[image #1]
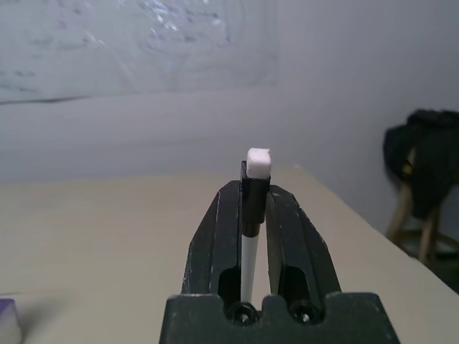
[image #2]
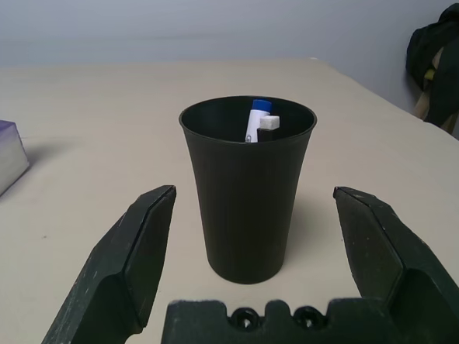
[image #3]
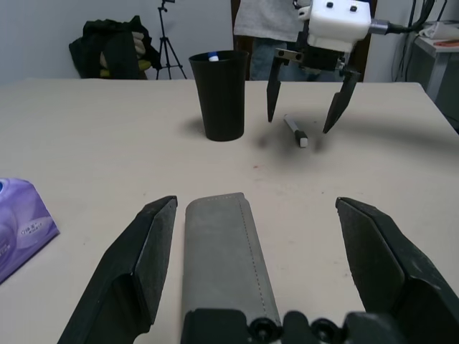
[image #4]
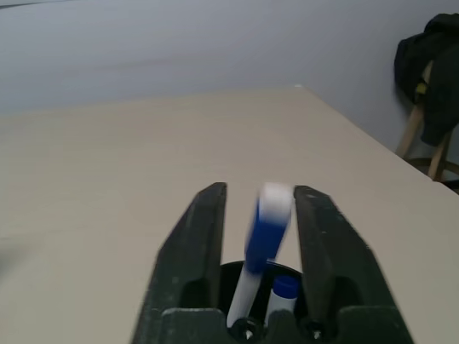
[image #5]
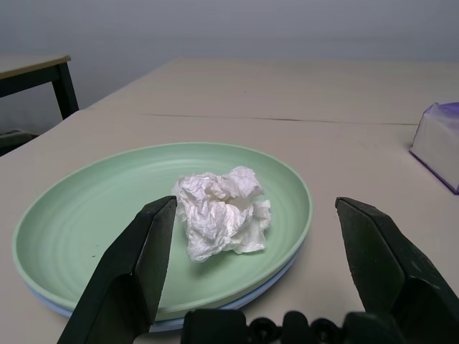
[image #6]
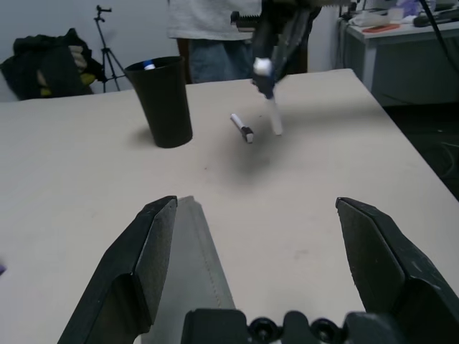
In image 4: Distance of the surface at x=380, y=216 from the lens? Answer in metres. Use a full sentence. The distance from the camera to the surface at x=380, y=216 comes out to 0.417m.
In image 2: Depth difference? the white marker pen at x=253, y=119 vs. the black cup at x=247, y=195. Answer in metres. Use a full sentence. Along the viewing axis, the white marker pen at x=253, y=119 lies beyond the black cup at x=247, y=195 by 0.039m.
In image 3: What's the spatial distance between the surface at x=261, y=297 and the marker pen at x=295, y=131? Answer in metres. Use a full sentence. Measured point to point, the surface at x=261, y=297 and the marker pen at x=295, y=131 are 0.282m apart.
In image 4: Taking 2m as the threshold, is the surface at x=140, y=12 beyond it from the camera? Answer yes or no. no
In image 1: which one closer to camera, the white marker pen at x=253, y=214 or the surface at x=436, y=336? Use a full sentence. Between the white marker pen at x=253, y=214 and the surface at x=436, y=336, the one closer to the camera is the white marker pen at x=253, y=214.
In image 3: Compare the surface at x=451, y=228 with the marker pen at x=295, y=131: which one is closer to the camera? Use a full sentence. Between the surface at x=451, y=228 and the marker pen at x=295, y=131, the one that comes first in depth is the surface at x=451, y=228.
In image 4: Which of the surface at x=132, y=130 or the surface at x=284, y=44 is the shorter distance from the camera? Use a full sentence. From the camera's viewpoint, the closer of the surface at x=132, y=130 and the surface at x=284, y=44 is the surface at x=132, y=130.
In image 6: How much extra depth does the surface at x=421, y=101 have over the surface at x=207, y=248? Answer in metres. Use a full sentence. The surface at x=421, y=101 is more remote from the camera than the surface at x=207, y=248 by 1.657m.
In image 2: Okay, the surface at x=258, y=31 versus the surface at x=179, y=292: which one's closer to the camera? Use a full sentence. Comparing the surface at x=258, y=31 with the surface at x=179, y=292, the nearer to the camera is the surface at x=179, y=292.
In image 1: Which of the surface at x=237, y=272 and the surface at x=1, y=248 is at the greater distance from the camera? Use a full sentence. Of the surface at x=237, y=272 and the surface at x=1, y=248, the more distant from the viewpoint is the surface at x=1, y=248.
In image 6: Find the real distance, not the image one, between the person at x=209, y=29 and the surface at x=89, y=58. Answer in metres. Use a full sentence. The 3D distance between the person at x=209, y=29 and the surface at x=89, y=58 comes to 1.185m.
